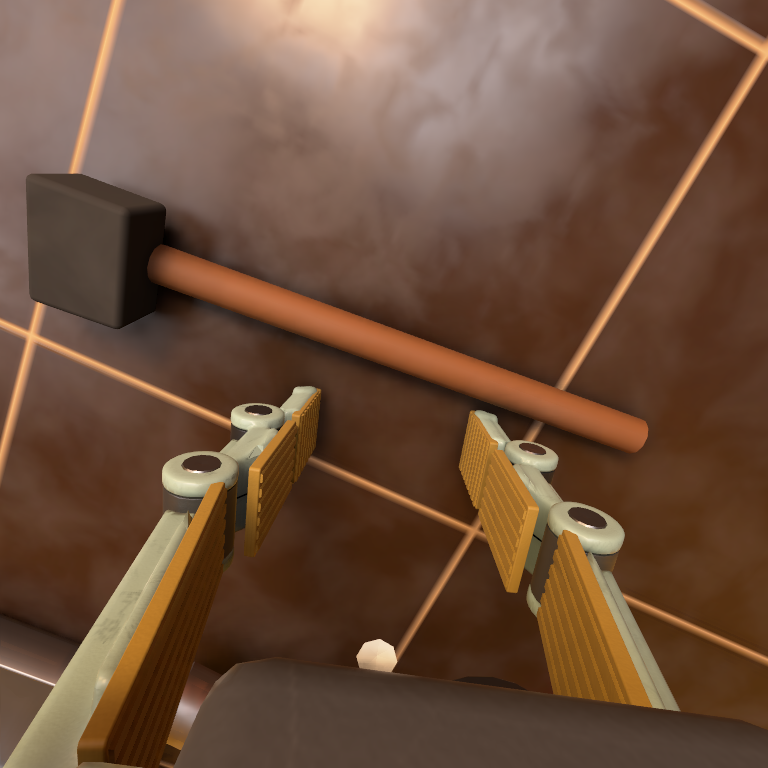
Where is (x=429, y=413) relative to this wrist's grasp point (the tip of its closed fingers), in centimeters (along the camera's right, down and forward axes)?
(2.0, -1.4, 2.0)

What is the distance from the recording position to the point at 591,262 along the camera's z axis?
20.2cm

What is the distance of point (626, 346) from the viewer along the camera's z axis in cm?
21.2

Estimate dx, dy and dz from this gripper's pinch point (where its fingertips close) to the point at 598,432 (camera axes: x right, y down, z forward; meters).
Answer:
(0.098, -0.006, 0.002)

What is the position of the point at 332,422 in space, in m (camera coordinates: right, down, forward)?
(-0.027, 0.020, 0.226)

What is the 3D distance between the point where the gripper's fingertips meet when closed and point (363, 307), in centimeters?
6.8

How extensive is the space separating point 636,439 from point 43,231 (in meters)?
0.27

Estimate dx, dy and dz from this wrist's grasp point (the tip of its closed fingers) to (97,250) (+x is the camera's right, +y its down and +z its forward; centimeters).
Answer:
(-11.6, -8.2, -3.2)

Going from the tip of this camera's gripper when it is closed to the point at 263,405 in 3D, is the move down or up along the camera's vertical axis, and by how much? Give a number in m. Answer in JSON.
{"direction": "up", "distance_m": 0.020}

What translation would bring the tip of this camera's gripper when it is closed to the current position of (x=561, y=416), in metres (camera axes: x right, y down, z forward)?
(0.080, -0.014, 0.000)

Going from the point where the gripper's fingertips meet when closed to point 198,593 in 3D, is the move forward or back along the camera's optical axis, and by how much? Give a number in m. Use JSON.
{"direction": "back", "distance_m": 0.103}

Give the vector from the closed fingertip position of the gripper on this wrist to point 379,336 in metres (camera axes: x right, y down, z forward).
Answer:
(-0.005, -0.051, -0.007)

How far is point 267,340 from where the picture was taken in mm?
215

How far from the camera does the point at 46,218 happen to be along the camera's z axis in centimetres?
16.8

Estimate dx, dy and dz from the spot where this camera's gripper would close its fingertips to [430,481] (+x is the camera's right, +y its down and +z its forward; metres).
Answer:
(0.022, 0.023, 0.030)

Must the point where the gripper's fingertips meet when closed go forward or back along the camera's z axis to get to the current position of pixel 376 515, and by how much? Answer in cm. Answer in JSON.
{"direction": "forward", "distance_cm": 3.6}

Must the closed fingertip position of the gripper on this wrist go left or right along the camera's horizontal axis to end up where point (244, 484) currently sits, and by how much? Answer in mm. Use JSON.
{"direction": "left", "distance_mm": 50}

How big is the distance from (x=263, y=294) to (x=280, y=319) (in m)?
0.01

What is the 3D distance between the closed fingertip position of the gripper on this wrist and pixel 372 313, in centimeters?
6.4
